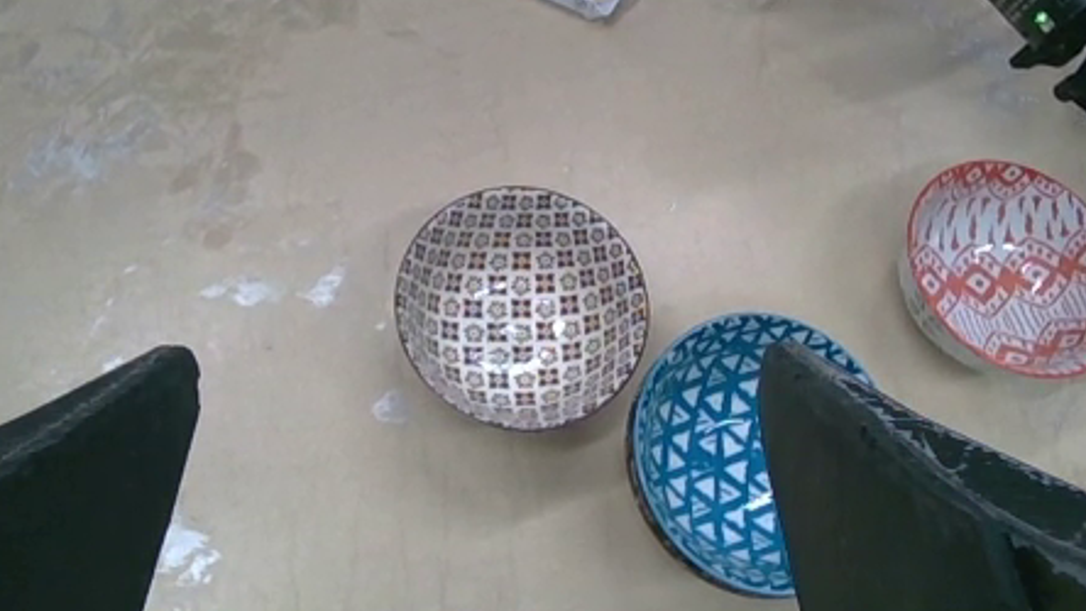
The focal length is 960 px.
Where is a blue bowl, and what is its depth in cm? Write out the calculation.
Location: (693, 436)
Edge pixels: (687, 566), (781, 319)
Span in the image = sqrt((781 - 687)^2 + (566 - 319)^2) = 264 px
Actual span: about 11.5 cm
Distance = focal length * actual span / span in the image = 960 * 11.5 / 264 = 41.8 cm
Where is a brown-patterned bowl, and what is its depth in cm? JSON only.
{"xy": [524, 309], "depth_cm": 48.0}
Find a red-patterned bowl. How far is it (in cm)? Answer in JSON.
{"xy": [1013, 277], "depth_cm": 52.1}
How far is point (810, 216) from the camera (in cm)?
53.7
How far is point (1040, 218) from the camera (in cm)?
51.2
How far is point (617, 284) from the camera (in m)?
0.451
